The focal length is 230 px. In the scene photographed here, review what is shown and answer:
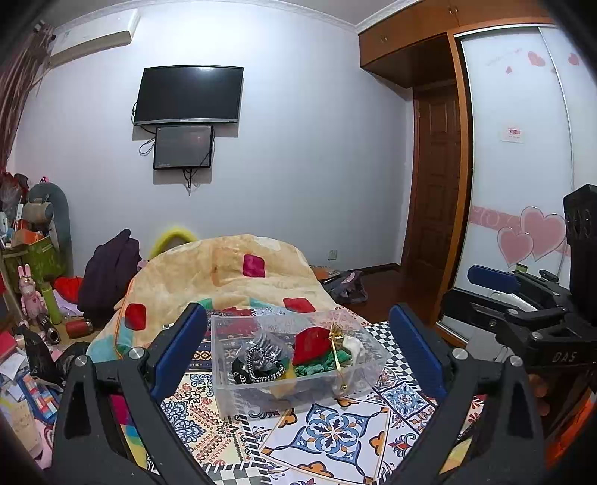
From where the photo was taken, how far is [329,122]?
5.561ft

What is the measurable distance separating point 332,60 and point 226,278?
1954mm

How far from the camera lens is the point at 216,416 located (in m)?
0.23

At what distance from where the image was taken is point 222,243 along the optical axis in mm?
855

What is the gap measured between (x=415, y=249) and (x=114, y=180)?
106.38 inches

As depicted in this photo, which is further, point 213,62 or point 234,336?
point 213,62

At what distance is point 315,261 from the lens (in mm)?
1991

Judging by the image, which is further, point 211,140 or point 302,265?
point 211,140

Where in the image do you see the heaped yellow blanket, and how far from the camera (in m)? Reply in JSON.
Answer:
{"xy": [223, 269], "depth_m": 0.781}

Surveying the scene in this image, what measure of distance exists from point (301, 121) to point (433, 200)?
4.599 feet

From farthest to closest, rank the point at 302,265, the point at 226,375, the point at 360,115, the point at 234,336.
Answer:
the point at 360,115
the point at 302,265
the point at 234,336
the point at 226,375

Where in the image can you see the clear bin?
(298, 367)

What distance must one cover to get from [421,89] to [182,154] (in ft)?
7.69

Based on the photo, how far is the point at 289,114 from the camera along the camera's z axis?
155.1 cm

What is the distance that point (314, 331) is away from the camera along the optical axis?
0.33m

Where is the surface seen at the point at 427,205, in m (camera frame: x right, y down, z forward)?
(1.254, -0.343, 1.973)

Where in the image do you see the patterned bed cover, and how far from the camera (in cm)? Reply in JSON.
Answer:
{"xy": [335, 428], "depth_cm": 23.2}

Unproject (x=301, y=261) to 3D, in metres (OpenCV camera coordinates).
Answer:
(0.012, 0.089, 0.980)

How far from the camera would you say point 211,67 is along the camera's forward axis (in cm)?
114.6

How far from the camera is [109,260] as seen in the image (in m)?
0.67
